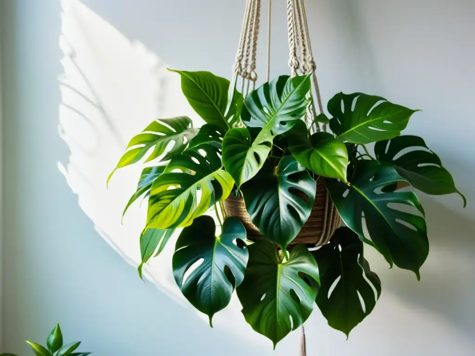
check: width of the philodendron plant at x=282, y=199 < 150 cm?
yes

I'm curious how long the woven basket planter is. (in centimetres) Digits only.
25

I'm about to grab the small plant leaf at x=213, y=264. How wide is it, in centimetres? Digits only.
15

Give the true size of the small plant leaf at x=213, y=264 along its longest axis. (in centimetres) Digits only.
22

